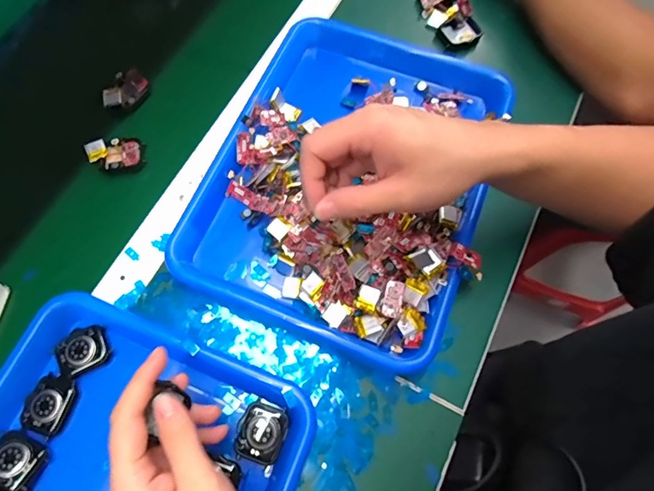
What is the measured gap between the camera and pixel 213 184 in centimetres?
39.8

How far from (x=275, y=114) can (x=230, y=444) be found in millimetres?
319

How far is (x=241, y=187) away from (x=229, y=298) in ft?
0.376

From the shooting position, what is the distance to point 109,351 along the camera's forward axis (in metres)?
0.341

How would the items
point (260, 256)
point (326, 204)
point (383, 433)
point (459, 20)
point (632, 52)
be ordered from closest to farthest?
1. point (326, 204)
2. point (383, 433)
3. point (260, 256)
4. point (632, 52)
5. point (459, 20)

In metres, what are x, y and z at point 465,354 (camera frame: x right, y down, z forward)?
(0.119, 0.096, 0.371)

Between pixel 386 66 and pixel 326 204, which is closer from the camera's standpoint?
pixel 326 204

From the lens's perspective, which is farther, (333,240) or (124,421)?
(333,240)

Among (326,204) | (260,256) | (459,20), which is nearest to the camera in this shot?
(326,204)

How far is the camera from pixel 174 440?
23.2 centimetres

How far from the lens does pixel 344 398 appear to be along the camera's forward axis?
35.0 cm

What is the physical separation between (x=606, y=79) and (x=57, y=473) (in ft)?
2.074

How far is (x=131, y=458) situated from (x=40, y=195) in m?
0.720

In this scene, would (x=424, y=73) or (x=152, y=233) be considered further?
(x=424, y=73)

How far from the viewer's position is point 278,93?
44.1 cm

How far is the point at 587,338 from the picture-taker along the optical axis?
0.345 metres

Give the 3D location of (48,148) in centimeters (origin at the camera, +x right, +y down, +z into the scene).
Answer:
(-49.7, -17.2, 70.9)

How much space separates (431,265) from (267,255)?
0.483ft

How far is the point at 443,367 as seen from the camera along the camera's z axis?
364mm

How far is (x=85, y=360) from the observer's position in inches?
12.85

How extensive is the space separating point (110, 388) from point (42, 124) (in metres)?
0.566

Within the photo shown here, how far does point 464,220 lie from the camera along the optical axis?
394 mm

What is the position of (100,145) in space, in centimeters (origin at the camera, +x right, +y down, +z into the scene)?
(-23.3, -10.2, 41.3)
